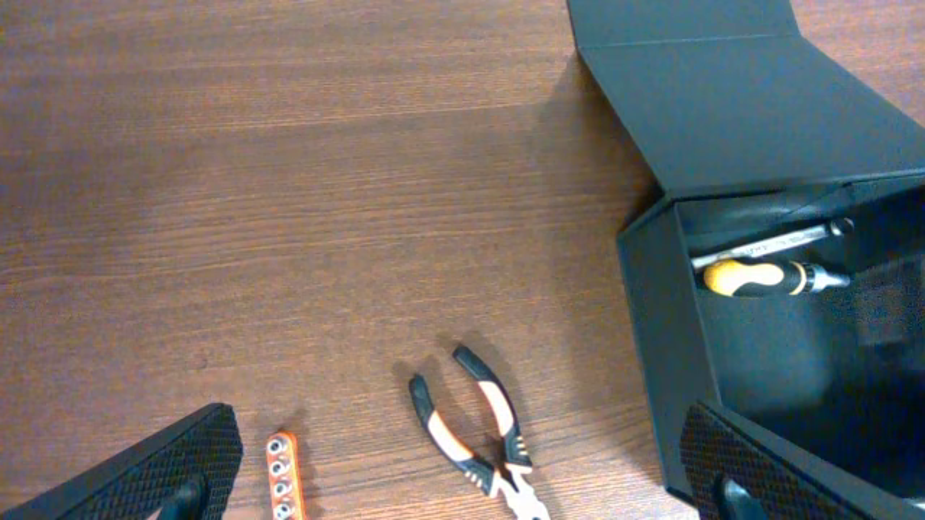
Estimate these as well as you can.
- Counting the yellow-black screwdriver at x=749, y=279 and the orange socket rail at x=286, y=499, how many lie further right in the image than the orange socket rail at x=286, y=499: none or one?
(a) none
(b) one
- b
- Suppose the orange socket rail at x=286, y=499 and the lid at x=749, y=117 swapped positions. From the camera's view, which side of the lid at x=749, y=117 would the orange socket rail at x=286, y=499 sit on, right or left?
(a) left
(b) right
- b
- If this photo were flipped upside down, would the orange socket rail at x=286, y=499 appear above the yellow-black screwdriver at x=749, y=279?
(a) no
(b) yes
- b
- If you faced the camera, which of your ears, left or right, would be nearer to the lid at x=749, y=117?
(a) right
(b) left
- b
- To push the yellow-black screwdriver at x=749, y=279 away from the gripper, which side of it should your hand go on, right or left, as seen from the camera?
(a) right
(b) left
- b
